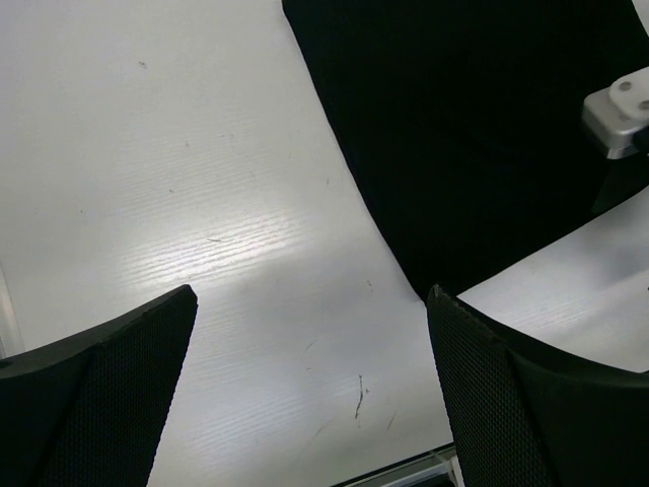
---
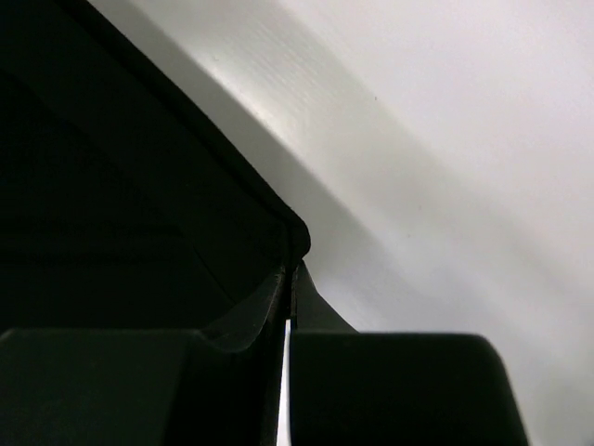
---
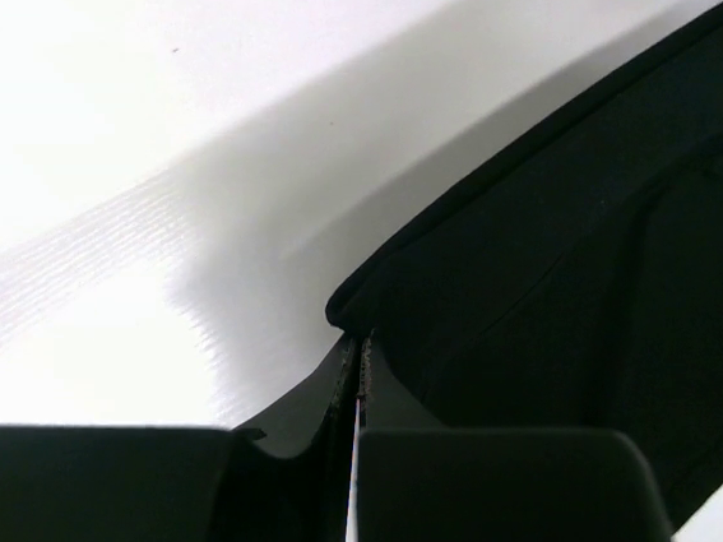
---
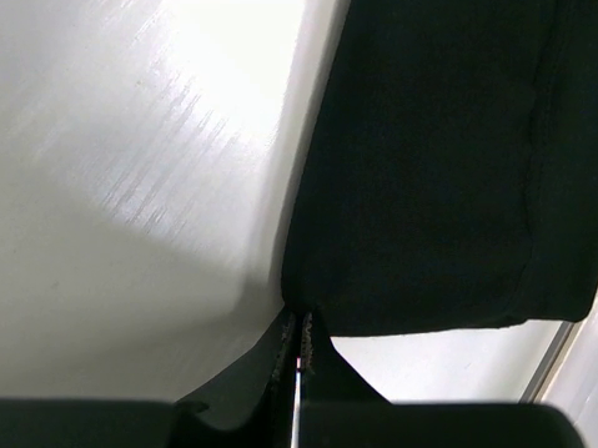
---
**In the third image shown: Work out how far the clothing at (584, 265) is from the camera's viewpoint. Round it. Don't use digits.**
Twenty-nine centimetres.

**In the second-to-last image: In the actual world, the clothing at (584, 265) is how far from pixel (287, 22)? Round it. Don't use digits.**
Twenty-one centimetres.

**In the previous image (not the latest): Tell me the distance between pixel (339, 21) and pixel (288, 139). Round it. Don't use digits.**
Seven centimetres.

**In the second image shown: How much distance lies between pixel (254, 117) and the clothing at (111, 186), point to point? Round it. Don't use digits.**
Eleven centimetres.

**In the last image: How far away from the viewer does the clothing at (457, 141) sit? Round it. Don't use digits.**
Seventeen centimetres.

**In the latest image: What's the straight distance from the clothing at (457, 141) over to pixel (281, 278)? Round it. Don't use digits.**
Eight centimetres.

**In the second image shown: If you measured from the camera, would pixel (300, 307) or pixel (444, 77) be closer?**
Pixel (300, 307).

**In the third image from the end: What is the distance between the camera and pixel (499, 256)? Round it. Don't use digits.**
Twenty-seven centimetres.

